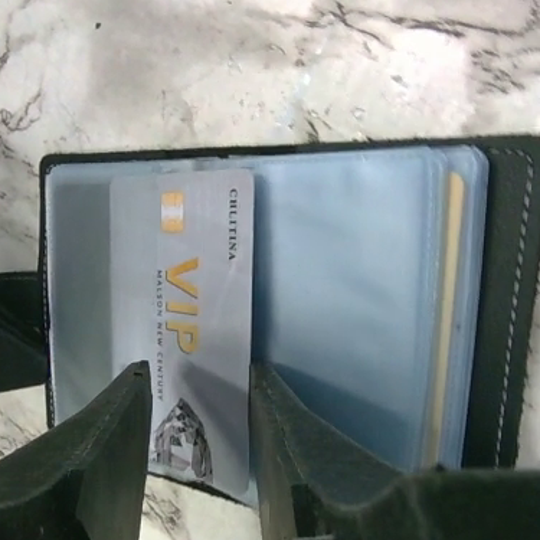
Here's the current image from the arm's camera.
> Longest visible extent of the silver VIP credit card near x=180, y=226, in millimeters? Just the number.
88
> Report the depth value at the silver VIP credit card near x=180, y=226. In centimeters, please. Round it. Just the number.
16
